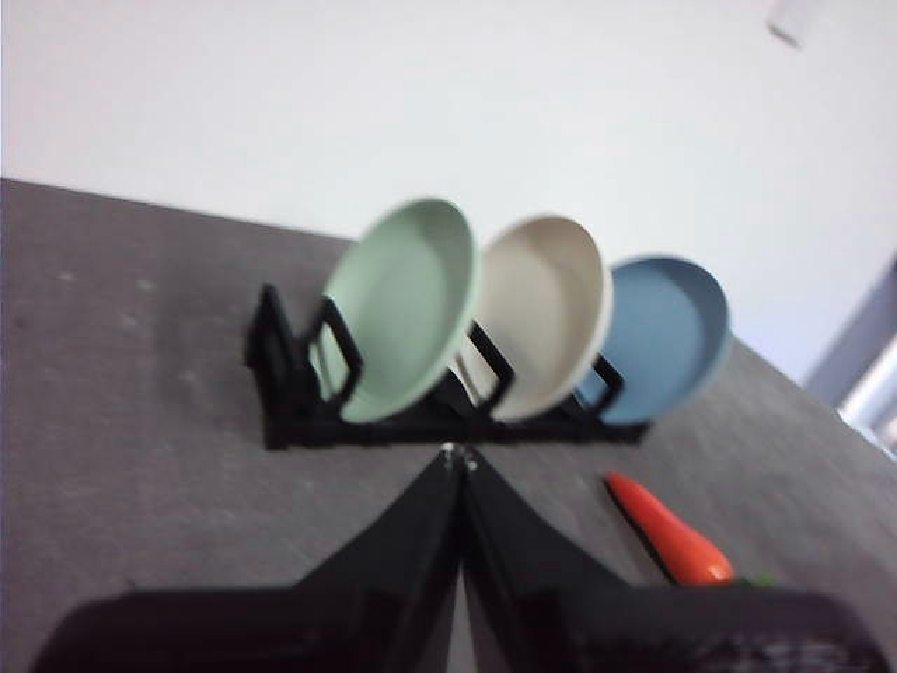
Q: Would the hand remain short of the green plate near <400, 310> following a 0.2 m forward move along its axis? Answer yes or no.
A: Yes
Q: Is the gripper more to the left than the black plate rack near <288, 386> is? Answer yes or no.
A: No
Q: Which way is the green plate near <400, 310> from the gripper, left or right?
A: Left
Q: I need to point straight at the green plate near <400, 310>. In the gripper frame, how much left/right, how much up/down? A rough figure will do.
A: Left 0.05 m; down 0.10 m
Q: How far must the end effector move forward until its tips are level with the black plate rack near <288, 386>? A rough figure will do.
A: About 0.30 m
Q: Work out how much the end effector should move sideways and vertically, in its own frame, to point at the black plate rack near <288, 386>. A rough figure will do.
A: Left 0.12 m; down 0.12 m
